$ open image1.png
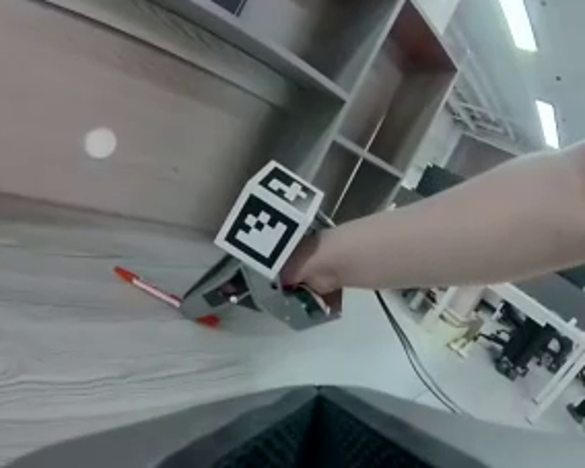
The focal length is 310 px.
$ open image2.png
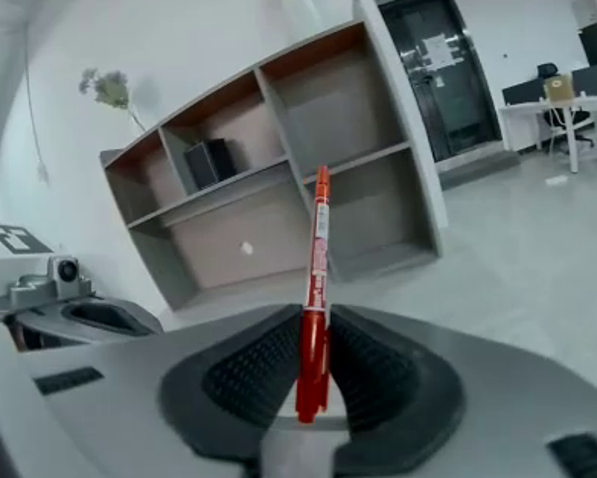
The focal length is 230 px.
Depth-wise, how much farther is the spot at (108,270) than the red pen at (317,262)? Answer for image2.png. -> 899 mm
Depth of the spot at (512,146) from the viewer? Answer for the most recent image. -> 2277 mm
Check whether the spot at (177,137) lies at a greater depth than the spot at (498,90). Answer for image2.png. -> no
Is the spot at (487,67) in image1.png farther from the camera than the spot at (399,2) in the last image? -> yes
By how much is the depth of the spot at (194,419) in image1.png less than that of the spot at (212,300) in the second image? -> 621 mm
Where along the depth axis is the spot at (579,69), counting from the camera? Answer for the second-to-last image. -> 1909 mm
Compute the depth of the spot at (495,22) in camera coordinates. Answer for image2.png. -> 1577 mm
